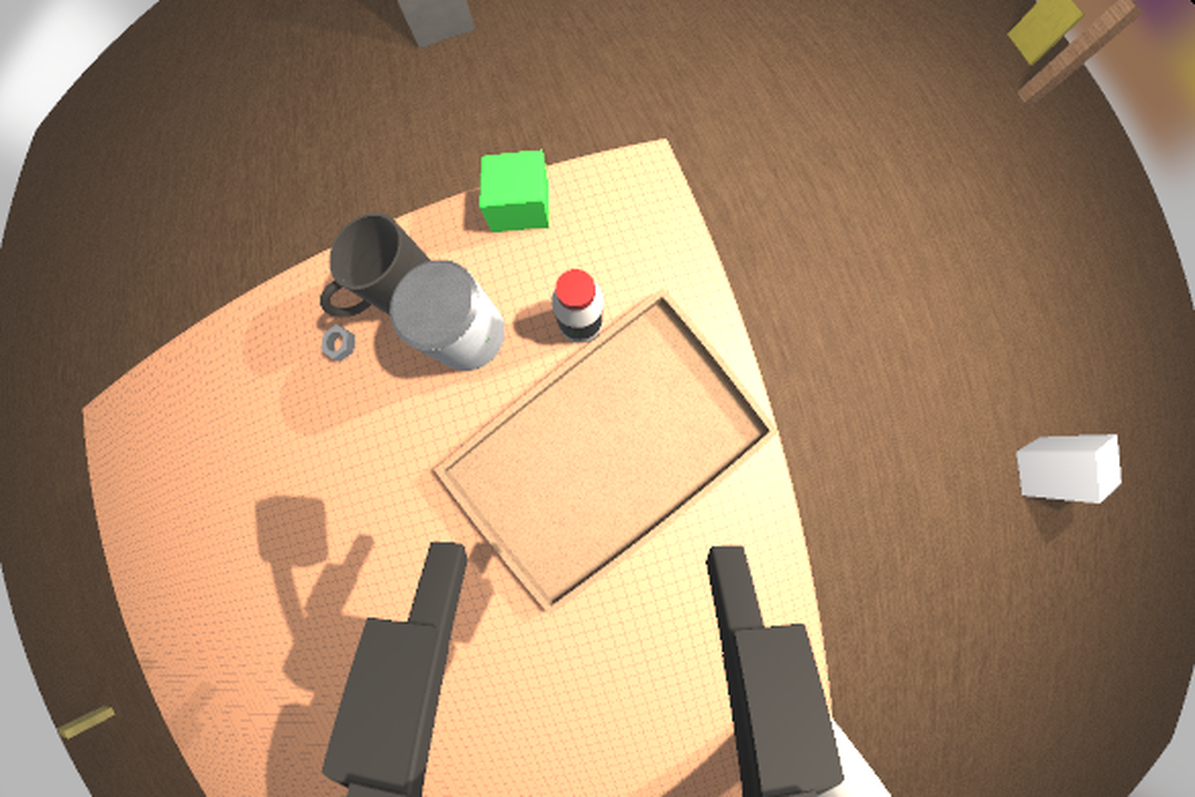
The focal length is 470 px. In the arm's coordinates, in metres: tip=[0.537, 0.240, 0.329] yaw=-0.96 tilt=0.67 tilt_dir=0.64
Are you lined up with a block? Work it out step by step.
Block: at (514, 192)
Going straight down, the gripper lands at: (594, 484)
Error right in the image ≈ -0.073 m
Error up in the image ≈ 0.266 m
Image right, in the arm's axes = (cos(yaw), sin(yaw)) = (cos(-0.96), sin(-0.96)) = (0.574, -0.819)
Image up, in the arm's axes = (-sin(yaw), cos(yaw)) = (0.819, 0.574)
Move = error right × image right + error up × image up = -0.073 × (0.574, -0.819) + 0.266 × (0.819, 0.574) = (0.176, 0.212) m
New position = tip + move = (0.537, 0.240) + (0.176, 0.212) = (0.713, 0.452) m
Distance to move = √(0.176² + 0.212²) = 0.276 m
Lined up (within 0.02 m)? 0.276 ≥ 0.02, so no
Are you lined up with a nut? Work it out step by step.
Nut: at (331, 341)
Going straight down, the gripper lands at: (594, 484)
Error right in the image ≈ -0.279 m
Error up in the image ≈ 0.144 m
Image right, in the arm's axes = (cos(yaw), sin(yaw)) = (cos(-0.96), sin(-0.96)) = (0.574, -0.819)
Image up, in the arm's axes = (-sin(yaw), cos(yaw)) = (0.819, 0.574)
Move = error right × image right + error up × image up = -0.279 × (0.574, -0.819) + 0.144 × (0.819, 0.574) = (-0.042, 0.311) m
New position = tip + move = (0.537, 0.240) + (-0.042, 0.311) = (0.495, 0.551) m
Distance to move = √((-0.042)² + 0.311²) = 0.314 m
Lined up (within 0.02 m)? 0.314 ≥ 0.02, so no
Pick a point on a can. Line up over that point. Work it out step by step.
Can: at (447, 314)
Going straight down, the gripper lands at: (594, 484)
Error right in the image ≈ -0.110 m
Error up in the image ≈ 0.133 m
Image right, in the arm's axes = (cos(yaw), sin(yaw)) = (cos(-0.96), sin(-0.96)) = (0.574, -0.819)
Image up, in the arm's axes = (-sin(yaw), cos(yaw)) = (0.819, 0.574)
Move = error right × image right + error up × image up = -0.110 × (0.574, -0.819) + 0.133 × (0.819, 0.574) = (0.046, 0.166) m
New position = tip + move = (0.537, 0.240) + (0.046, 0.166) = (0.583, 0.406) m
Distance to move = √(0.046² + 0.166²) = 0.172 m
Lined up to begin with (within 0.02 m)? 0.172 ≥ 0.02, so no
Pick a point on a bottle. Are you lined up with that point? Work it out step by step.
Bottle: at (578, 306)
Going straight down, the gripper lands at: (594, 484)
Error right in the image ≈ -0.012 m
Error up in the image ≈ 0.139 m
Image right, in the arm's axes = (cos(yaw), sin(yaw)) = (cos(-0.96), sin(-0.96)) = (0.574, -0.819)
Image up, in the arm's axes = (-sin(yaw), cos(yaw)) = (0.819, 0.574)
Move = error right × image right + error up × image up = -0.012 × (0.574, -0.819) + 0.139 × (0.819, 0.574) = (0.107, 0.090) m
New position = tip + move = (0.537, 0.240) + (0.107, 0.090) = (0.644, 0.330) m
Distance to move = √(0.107² + 0.090²) = 0.140 m
Lined up (within 0.02 m)? 0.140 ≥ 0.02, so no
